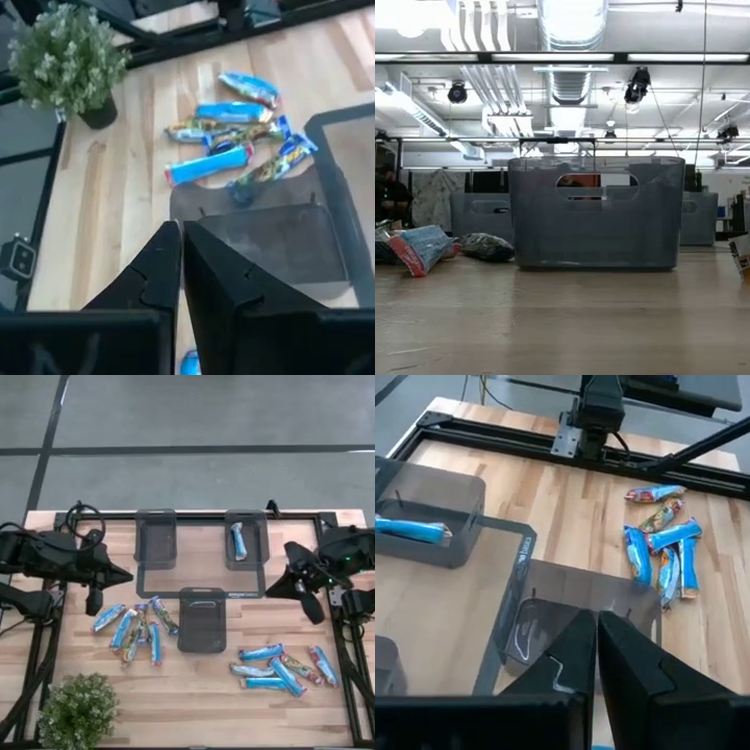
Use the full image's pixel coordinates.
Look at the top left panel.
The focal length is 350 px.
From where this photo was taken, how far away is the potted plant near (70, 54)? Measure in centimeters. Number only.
49.9
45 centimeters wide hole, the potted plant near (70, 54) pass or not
yes
